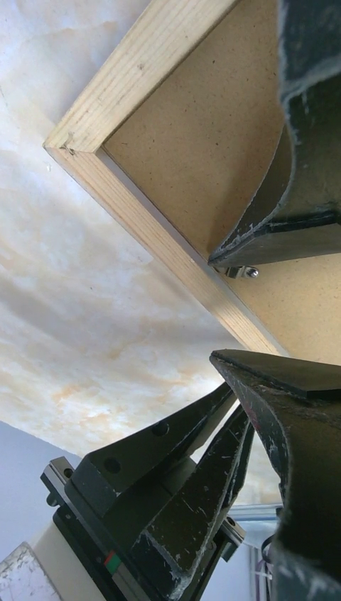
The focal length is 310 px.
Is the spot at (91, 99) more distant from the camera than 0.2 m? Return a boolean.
False

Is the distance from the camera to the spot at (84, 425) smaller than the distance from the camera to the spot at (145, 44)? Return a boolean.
False

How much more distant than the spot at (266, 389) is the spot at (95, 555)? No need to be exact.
0.03 m.

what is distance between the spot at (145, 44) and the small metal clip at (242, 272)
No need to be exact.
0.10 m.

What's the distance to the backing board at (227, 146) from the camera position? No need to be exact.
0.12 m.

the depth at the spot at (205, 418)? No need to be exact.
0.16 m.

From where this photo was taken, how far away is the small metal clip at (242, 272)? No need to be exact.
0.16 m.

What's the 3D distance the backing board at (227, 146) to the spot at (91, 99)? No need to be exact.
0.05 m.

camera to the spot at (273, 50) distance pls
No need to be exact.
0.10 m.

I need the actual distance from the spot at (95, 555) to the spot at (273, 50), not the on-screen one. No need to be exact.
0.19 m.

